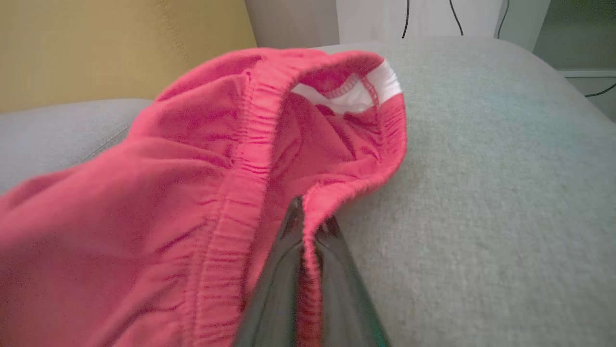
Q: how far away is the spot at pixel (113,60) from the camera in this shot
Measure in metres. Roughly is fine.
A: 0.52 m
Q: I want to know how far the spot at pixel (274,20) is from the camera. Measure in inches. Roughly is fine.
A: 26 in
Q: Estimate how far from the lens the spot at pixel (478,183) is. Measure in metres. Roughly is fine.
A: 0.12 m
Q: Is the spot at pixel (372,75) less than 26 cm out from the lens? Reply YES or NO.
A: YES
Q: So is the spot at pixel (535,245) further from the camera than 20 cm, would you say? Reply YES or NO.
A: NO
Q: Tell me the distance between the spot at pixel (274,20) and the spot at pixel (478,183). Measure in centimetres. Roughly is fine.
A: 73 cm
